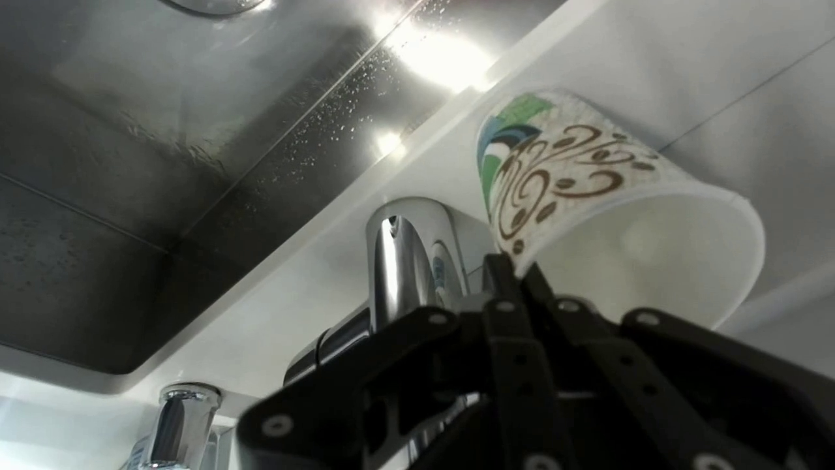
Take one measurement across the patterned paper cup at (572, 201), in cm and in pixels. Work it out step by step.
True size ≈ 12.4 cm
Edges: (478, 144), (740, 303)
Apparent size = √((740 - 478)² + (303 - 144)²) = 306 px
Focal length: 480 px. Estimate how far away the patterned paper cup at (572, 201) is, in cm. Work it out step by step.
Distance = focal length · true size / apparent size = 480 · 12.4 / 306 = 19.5 cm
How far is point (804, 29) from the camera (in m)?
0.226
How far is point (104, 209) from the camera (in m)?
0.465
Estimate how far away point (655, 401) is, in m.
0.085
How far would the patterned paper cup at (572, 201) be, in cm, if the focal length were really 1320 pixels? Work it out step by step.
Distance = focal length · true size / apparent size = 1320 · 12.4 / 306 = 53.5 cm
